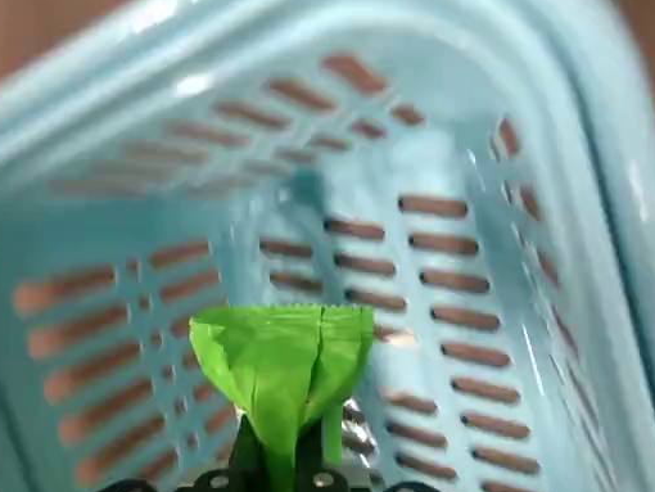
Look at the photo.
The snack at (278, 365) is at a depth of 5.1 inches.
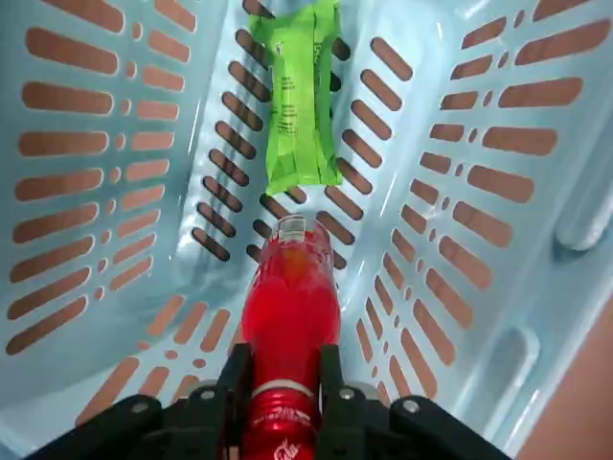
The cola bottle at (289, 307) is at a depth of 6.1 inches.
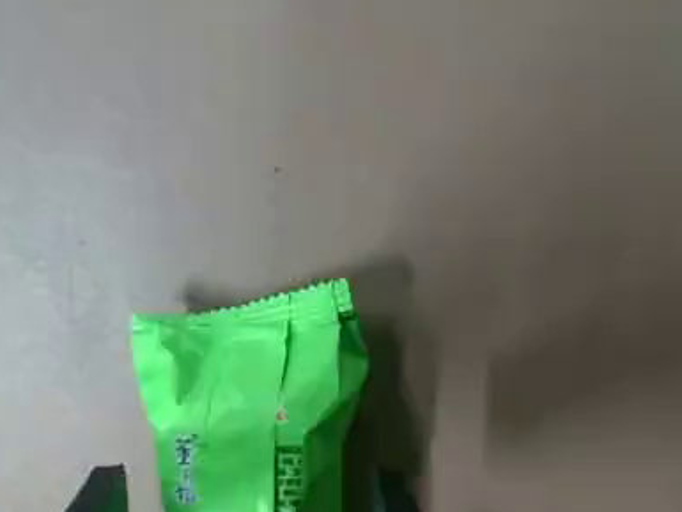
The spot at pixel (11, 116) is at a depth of 7.2 inches.
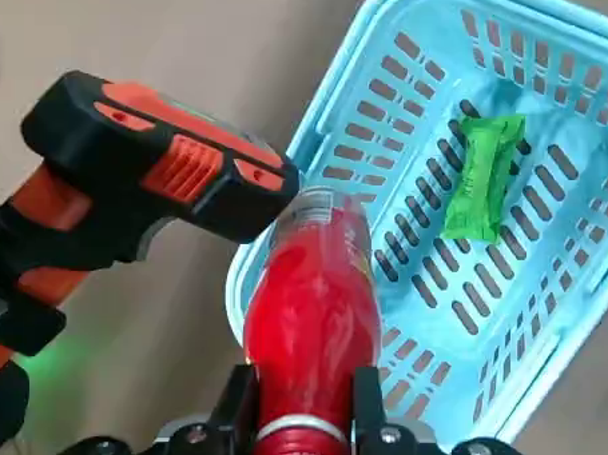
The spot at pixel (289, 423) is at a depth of 4.9 inches.
